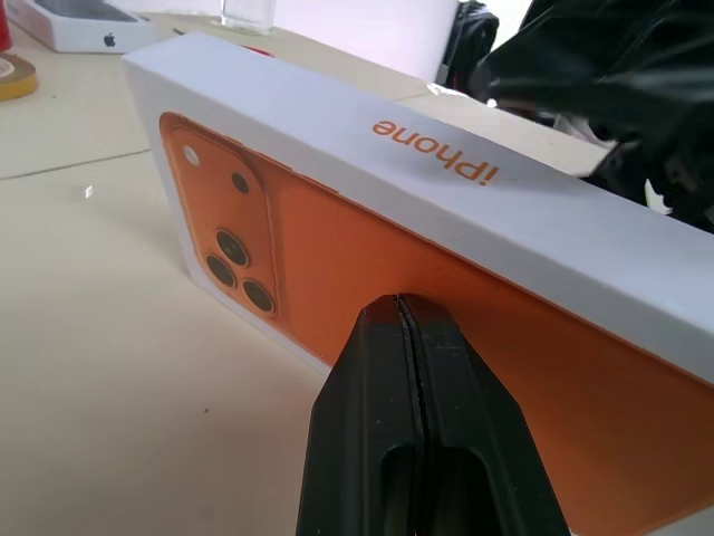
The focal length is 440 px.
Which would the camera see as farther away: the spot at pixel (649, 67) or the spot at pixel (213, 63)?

The spot at pixel (213, 63).

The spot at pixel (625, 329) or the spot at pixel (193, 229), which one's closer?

The spot at pixel (625, 329).

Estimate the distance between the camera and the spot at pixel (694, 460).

8.4 centimetres.

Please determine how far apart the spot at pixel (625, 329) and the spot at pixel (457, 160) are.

4.7 centimetres.

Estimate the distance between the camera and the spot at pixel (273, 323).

15.7 centimetres.

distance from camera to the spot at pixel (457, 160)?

9.6 centimetres.

